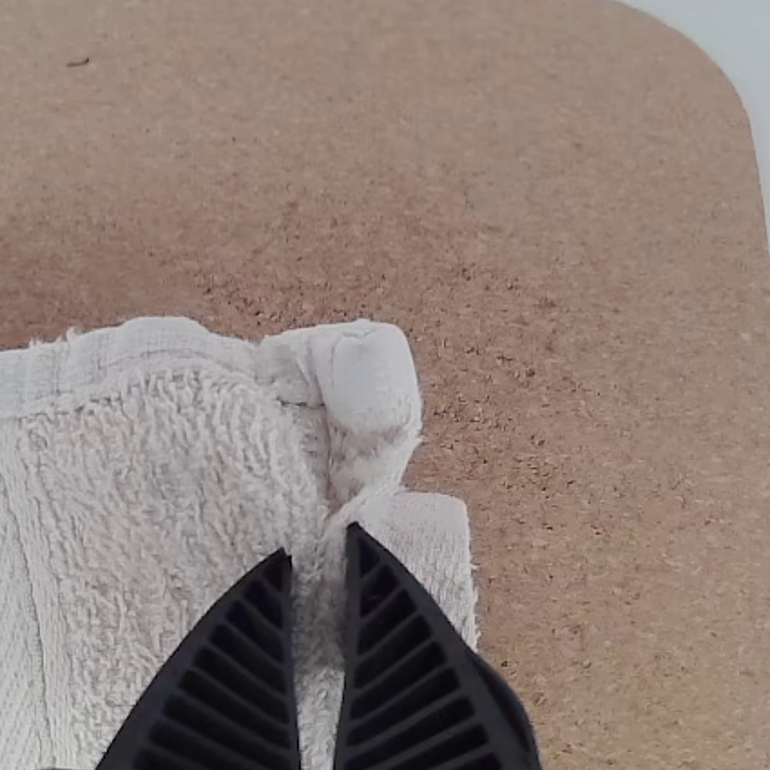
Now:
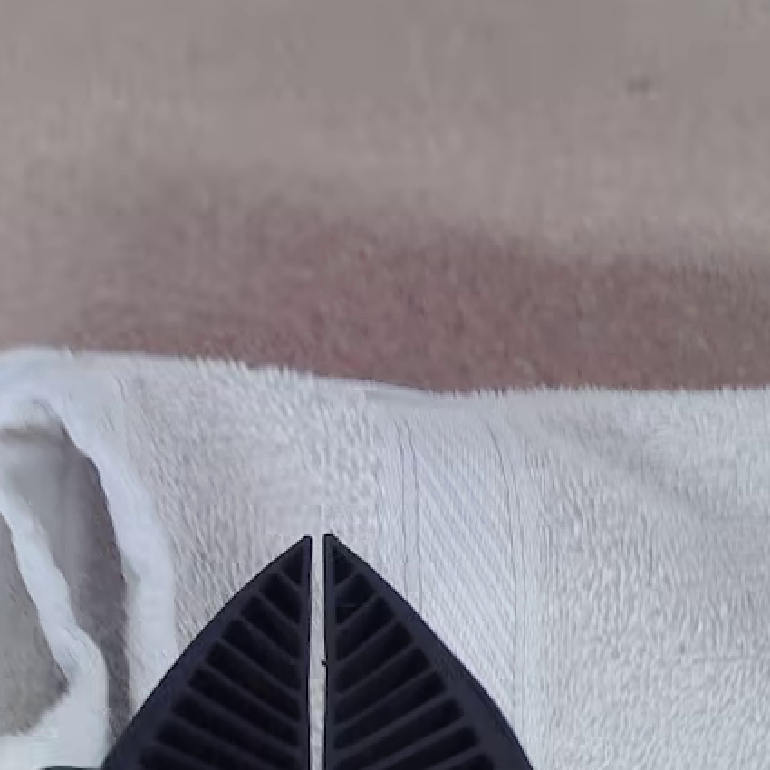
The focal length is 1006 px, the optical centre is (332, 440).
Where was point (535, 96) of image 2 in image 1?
out of view
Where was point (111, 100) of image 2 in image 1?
out of view
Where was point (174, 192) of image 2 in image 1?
out of view
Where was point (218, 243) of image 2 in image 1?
out of view
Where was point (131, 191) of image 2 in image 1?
out of view
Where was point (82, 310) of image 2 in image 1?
out of view
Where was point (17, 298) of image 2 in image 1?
out of view
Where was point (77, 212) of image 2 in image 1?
out of view
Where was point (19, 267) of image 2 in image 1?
out of view
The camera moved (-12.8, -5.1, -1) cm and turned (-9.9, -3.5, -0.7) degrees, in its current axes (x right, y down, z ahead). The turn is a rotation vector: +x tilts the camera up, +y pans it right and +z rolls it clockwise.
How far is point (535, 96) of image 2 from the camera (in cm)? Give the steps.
Same point in image 1: out of view, so can't triangulate
Depth by eye ≈ 22.7 cm
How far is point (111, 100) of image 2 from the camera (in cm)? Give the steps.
Same point in image 1: out of view, so can't triangulate
Depth by eye ≈ 23.4 cm
